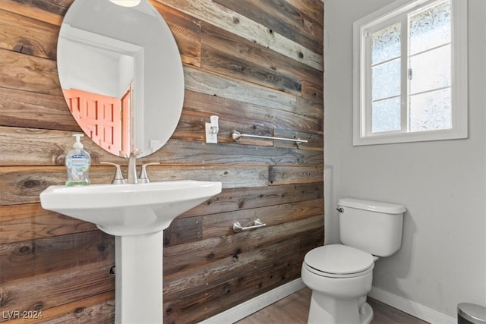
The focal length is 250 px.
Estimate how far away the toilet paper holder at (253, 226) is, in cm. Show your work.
Opposite edges: (232, 229), (265, 223)
Actual span ≈ 21.5 cm
Span in the image = √((265 - 232)² + (229 - 223)²) = 34 px
Distance = focal length · actual span / span in the image = 250 · 21.5 / 34 = 158.1 cm
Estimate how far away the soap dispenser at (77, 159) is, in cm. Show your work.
Opposite edges: (77, 133), (78, 185)
Actual span ≈ 20.9 cm
Span in the image = √((78 - 77)² + (185 - 133)²) = 52 px
Distance = focal length · actual span / span in the image = 250 · 20.9 / 52 = 100.5 cm
